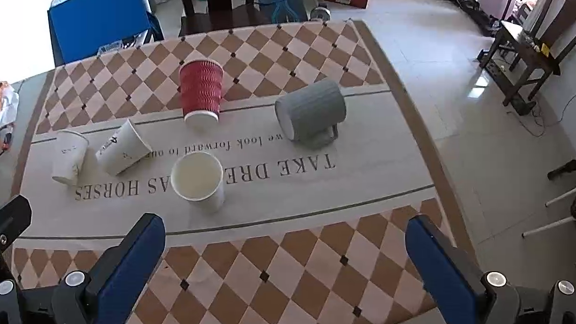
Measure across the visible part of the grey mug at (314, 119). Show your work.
Actual span ≈ 11.7 cm
Opposite edges: (302, 87), (325, 146)
Span in the image = √((325 - 302)² + (146 - 87)²) = 63 px
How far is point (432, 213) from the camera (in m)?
0.451
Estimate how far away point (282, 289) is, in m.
0.382
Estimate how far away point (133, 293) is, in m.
0.080
